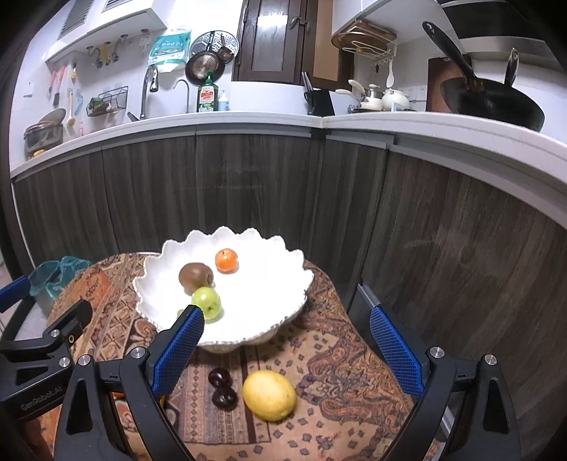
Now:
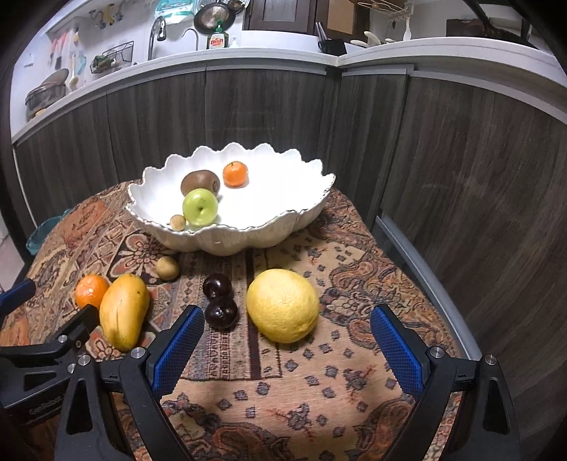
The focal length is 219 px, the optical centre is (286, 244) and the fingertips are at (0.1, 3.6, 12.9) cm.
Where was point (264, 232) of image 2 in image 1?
[254, 340]
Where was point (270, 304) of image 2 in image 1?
[260, 400]
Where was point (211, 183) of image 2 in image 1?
[206, 277]
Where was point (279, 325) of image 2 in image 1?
[266, 412]
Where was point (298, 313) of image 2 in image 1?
[280, 406]
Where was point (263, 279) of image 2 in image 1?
[254, 381]
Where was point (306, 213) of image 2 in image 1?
[288, 318]
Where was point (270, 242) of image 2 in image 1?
[259, 343]
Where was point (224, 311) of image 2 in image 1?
[226, 398]
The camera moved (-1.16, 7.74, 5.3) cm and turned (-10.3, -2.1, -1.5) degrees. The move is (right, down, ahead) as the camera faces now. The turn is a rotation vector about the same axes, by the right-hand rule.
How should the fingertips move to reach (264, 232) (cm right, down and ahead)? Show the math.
Match in image 1: (254, 340)
Lens distortion: too large to triangulate
Estimated depth ≈ 19.8 cm
Right of the camera = (x − centre x) × depth / focal length = (264 − 286) × 19.8 / 219 = -2.0 cm
Down from the camera = (y − centre y) × depth / focal length = (232 − 244) × 19.8 / 219 = -1.1 cm
Offset = (right, down, depth) − fingertips = (-2.0, -1.1, 19.8) − (0.1, 3.6, 12.9) = (-2.1, -4.7, 6.9) cm
Is that point where the fingertips would close? no
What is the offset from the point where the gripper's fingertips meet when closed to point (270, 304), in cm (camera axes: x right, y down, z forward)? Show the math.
Match in image 1: (260, 400)
Lens distortion: too large to triangulate
Estimated depth ≈ 14.5 cm
Right of the camera = (x − centre x) × depth / focal length = (270 − 286) × 14.5 / 219 = -1.1 cm
Down from the camera = (y − centre y) × depth / focal length = (304 − 244) × 14.5 / 219 = 4.0 cm
Offset = (right, down, depth) − fingertips = (-1.1, 4.0, 14.5) − (0.1, 3.6, 12.9) = (-1.2, 0.4, 1.6) cm
Is that point where the fingertips would close? maybe
